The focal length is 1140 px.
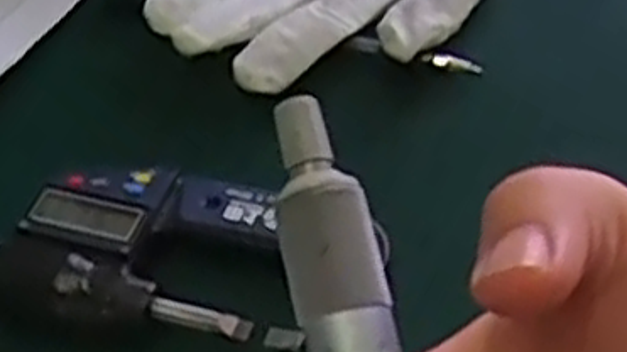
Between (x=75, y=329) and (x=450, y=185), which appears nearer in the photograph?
(x=75, y=329)

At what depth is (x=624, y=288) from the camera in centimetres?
22.4

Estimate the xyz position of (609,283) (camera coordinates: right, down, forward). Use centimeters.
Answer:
(5.7, 2.1, 22.4)

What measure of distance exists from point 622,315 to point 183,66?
7.96 inches

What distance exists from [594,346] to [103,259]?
16.0 centimetres

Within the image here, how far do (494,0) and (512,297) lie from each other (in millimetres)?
232

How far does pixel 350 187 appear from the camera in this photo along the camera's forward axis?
0.726 ft

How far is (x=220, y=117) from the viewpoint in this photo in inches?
15.24

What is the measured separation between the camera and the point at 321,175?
0.221m

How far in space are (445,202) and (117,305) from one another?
0.119 metres

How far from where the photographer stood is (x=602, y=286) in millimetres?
224

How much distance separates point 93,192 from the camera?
14.03 inches

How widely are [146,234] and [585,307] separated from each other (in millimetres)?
161

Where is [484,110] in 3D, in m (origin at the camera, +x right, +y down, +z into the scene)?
(0.058, -0.022, 0.388)

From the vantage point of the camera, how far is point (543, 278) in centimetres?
19.2

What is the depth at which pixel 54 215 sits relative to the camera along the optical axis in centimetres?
34.9

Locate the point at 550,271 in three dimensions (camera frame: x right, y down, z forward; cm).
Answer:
(3.9, 1.6, 19.1)

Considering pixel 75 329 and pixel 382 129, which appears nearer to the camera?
pixel 75 329

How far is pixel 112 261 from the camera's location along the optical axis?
13.26 inches

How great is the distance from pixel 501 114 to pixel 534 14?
0.042m
